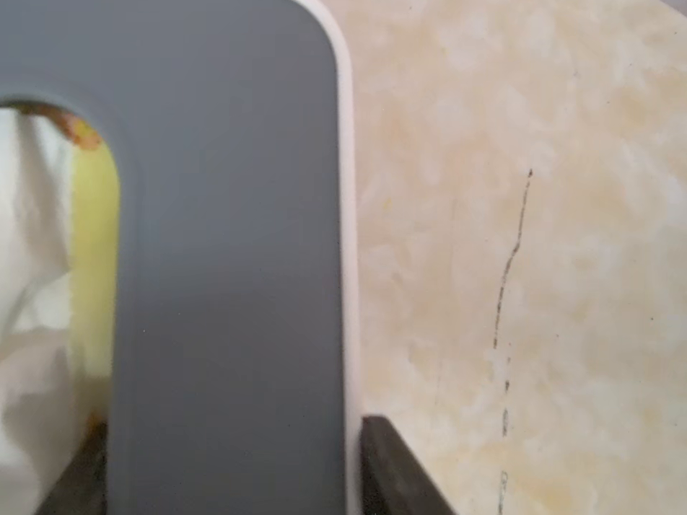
Seen from the camera, point (x=553, y=3) lies at a depth of 9 in.
Point (x=239, y=45) appears at a camera distance of 3 in.
Seen from the camera, point (x=491, y=63) lies further off than point (x=99, y=83) by about 5 in.
Point (x=53, y=133) sits 3 in from the camera.
The depth of point (x=535, y=275) is 8 in.
A straight line from point (x=491, y=63) to point (x=535, y=275) would be 3 in long.
